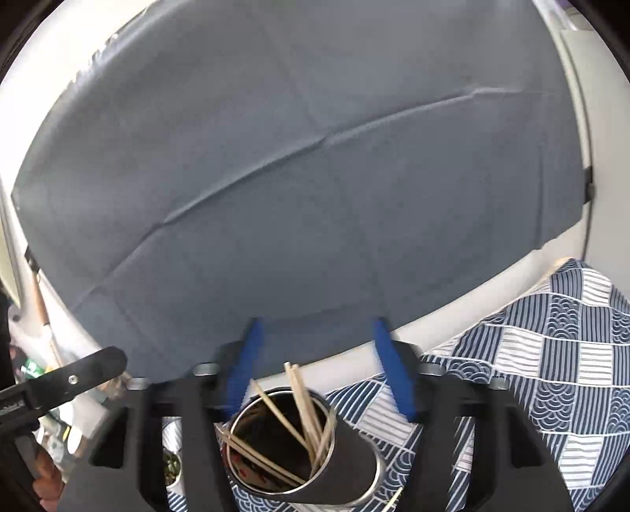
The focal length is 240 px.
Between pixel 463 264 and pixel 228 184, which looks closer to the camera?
pixel 228 184

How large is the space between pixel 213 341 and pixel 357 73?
0.411m

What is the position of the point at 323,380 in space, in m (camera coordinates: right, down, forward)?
(0.016, 0.193, 0.364)

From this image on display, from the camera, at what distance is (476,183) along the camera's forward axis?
0.856 ft

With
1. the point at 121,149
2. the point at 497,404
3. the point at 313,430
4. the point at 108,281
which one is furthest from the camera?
the point at 108,281

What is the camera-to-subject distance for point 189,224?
255mm

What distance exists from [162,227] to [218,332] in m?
0.177

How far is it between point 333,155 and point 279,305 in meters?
0.202

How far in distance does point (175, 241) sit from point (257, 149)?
14.8 centimetres

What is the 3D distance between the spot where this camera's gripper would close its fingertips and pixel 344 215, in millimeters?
170

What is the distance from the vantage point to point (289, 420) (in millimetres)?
192

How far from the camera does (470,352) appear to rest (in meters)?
0.279

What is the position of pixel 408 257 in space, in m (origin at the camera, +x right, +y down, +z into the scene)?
(0.125, -0.007, 0.306)

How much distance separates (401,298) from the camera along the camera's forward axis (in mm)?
340

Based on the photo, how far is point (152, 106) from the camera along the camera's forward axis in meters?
0.183

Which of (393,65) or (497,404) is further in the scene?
(393,65)

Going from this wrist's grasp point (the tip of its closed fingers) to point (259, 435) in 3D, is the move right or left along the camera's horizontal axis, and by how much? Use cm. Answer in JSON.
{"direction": "left", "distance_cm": 5.3}

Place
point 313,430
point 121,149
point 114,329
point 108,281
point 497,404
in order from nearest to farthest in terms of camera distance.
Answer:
point 497,404 < point 313,430 < point 121,149 < point 108,281 < point 114,329

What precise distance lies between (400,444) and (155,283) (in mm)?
390

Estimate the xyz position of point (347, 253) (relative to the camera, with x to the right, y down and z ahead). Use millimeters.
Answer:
(41, -11, 294)

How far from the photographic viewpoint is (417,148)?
237 mm

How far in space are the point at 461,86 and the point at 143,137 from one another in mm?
384

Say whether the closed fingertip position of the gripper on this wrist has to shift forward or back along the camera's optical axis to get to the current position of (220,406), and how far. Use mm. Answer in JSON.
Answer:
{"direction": "back", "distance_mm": 65}

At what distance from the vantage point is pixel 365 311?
1.129 ft

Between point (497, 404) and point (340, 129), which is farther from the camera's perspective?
point (340, 129)

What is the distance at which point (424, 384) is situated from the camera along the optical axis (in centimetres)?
7.4

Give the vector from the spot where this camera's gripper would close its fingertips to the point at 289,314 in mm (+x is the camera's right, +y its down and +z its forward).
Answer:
(-35, 36, 202)
